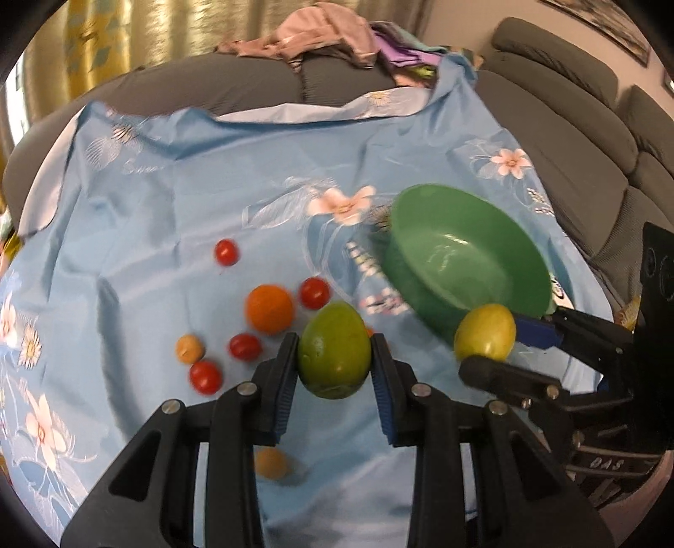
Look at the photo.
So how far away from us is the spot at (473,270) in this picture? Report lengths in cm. about 31.8 cm
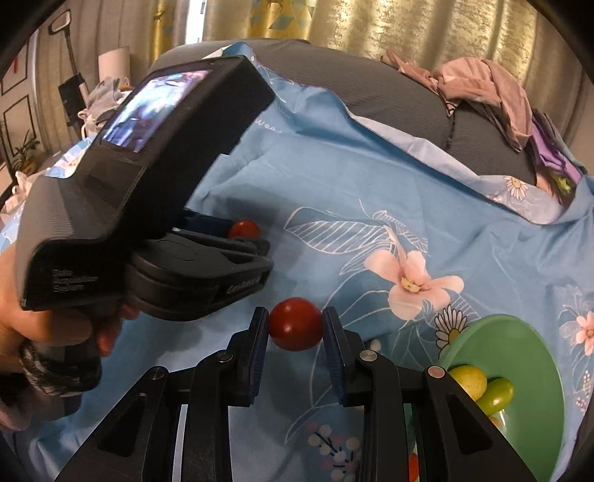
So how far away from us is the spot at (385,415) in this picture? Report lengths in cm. about 4.9 cm
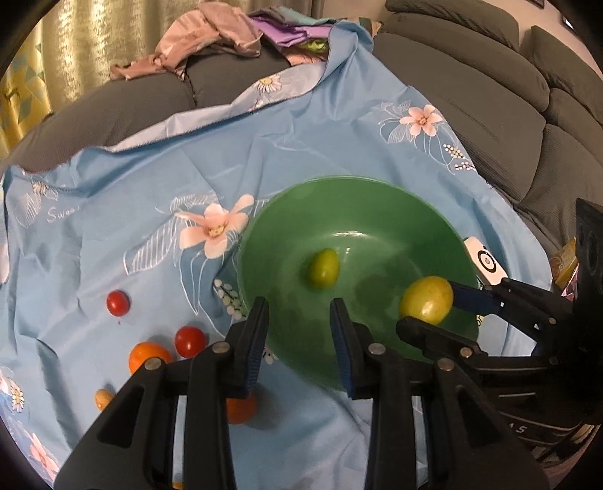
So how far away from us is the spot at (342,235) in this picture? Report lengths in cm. about 27.0 cm
